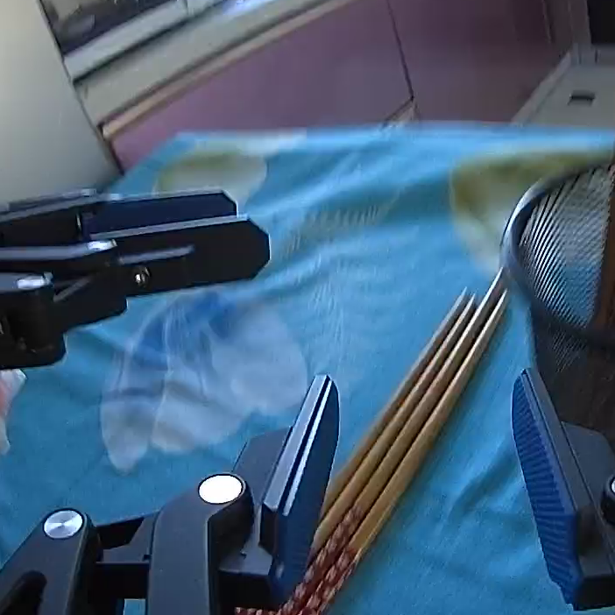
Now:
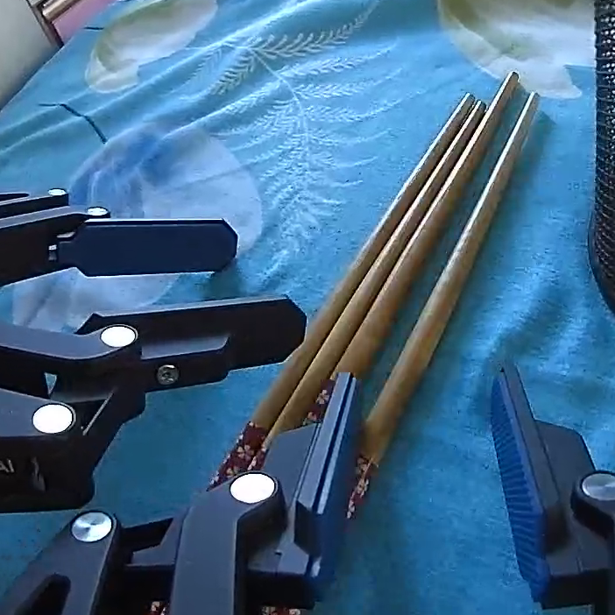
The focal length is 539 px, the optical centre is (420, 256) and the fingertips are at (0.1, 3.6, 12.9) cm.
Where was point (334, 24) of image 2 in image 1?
[366, 207]
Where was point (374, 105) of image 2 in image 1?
[395, 291]
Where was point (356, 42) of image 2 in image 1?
[384, 226]
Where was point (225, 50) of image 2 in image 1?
[276, 220]
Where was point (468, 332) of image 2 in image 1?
[447, 479]
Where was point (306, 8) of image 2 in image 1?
[343, 189]
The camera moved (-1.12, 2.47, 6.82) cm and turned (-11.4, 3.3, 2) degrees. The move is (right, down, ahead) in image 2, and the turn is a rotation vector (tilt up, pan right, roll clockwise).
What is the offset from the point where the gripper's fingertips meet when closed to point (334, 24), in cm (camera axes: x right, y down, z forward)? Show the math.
Same point in image 1: (366, 207)
Lens distortion: too large to triangulate
Estimated depth ~ 26.3 cm
Right of the camera ~ -4.6 cm
Down from the camera ~ -12.2 cm
Offset = (right, down, depth) - fingertips = (-4.6, -12.2, 26.3) - (0.1, 3.6, 12.9) = (-4.7, -15.8, 13.4) cm
If I closed now, would that point be between the fingertips? no
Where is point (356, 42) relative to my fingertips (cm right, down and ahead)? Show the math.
Same point in image 1: (384, 226)
Lens distortion: too large to triangulate
Estimated depth ~ 25.4 cm
Right of the camera ~ -3.2 cm
Down from the camera ~ -10.7 cm
Offset = (right, down, depth) - fingertips = (-3.2, -10.7, 25.4) - (0.1, 3.6, 12.9) = (-3.3, -14.3, 12.5) cm
If I closed now, would that point be between the fingertips? no
